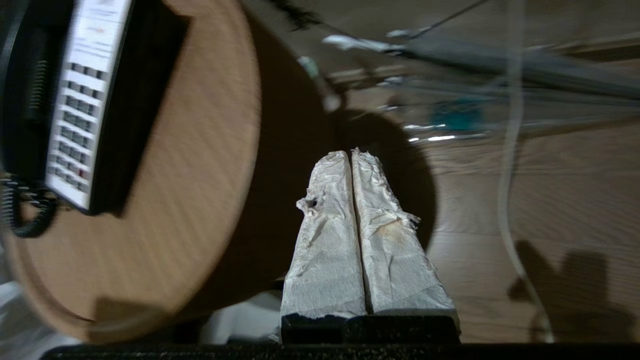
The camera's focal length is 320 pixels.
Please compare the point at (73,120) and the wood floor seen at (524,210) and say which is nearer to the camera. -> point at (73,120)
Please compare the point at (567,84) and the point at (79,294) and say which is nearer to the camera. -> point at (79,294)
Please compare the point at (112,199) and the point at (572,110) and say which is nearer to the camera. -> point at (112,199)
